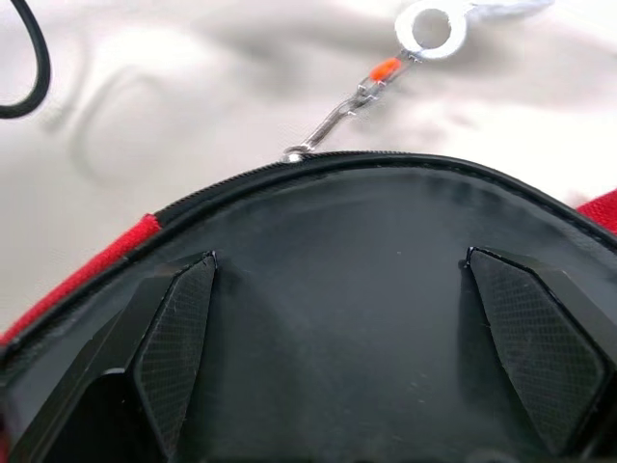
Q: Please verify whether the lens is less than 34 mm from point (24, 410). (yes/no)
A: No
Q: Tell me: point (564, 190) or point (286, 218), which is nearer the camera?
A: Point (286, 218)
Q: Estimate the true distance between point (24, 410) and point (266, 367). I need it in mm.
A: 53 mm
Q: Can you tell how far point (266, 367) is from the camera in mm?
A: 88 mm
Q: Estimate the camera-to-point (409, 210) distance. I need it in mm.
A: 109 mm
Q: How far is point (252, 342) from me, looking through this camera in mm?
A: 91 mm
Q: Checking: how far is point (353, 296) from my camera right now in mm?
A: 97 mm
